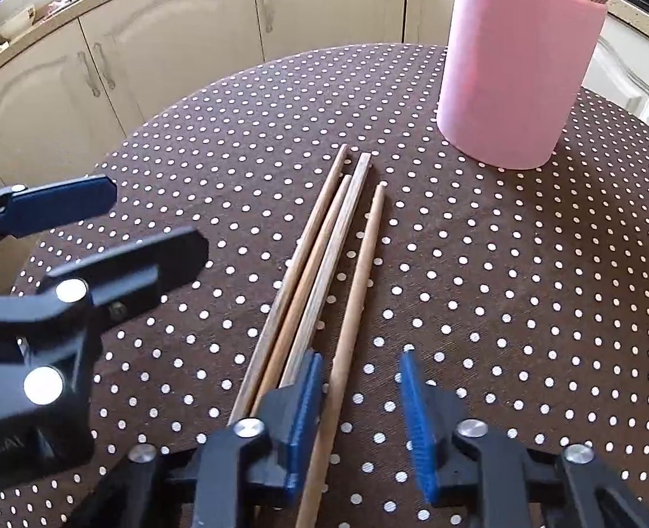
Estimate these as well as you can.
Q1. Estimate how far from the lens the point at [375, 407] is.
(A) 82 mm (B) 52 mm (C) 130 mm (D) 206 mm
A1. C

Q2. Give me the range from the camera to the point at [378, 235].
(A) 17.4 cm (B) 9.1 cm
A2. A

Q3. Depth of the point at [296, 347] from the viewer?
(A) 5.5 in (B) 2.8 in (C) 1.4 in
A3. A

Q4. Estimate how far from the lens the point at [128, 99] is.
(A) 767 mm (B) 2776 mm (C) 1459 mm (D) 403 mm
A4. A

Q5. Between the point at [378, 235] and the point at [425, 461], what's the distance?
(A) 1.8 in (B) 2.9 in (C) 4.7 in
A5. C

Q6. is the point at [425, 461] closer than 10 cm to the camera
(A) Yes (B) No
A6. A

